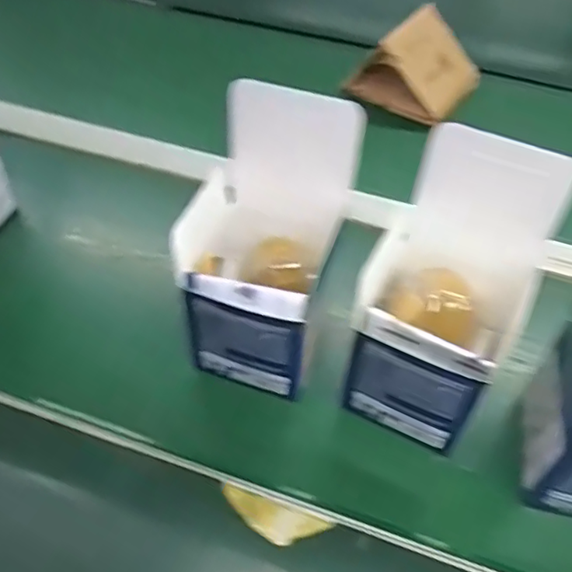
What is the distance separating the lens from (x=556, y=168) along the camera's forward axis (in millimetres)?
314

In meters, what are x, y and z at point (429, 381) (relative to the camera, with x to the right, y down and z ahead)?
(0.084, 0.056, 0.351)

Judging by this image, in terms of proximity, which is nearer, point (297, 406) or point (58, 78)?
point (297, 406)

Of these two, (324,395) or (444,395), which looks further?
(324,395)

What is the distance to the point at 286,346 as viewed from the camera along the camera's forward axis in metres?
0.371

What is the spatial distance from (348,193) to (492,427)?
20.9 centimetres

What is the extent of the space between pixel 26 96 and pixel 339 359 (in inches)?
30.07

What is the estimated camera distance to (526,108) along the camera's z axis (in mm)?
640

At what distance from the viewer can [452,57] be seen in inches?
25.20

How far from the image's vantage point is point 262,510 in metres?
0.361

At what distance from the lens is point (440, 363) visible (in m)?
0.342

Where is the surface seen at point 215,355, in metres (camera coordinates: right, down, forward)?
(-0.049, 0.048, 0.415)

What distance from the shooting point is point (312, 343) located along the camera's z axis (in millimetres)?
397

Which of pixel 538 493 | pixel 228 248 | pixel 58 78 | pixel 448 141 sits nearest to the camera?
pixel 448 141

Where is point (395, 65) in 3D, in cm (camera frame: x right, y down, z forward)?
(11.2, -22.4, 60.9)

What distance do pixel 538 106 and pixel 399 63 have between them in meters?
0.160

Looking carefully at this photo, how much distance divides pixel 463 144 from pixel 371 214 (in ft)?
0.245

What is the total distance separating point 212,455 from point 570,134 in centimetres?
49.2

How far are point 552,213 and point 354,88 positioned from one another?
37.1 cm

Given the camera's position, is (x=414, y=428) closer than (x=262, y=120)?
No

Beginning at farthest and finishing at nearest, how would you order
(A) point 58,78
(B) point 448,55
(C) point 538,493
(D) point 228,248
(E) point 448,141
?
(A) point 58,78 → (B) point 448,55 → (D) point 228,248 → (C) point 538,493 → (E) point 448,141

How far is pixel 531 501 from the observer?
1.218 feet

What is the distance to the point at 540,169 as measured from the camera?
0.318 metres
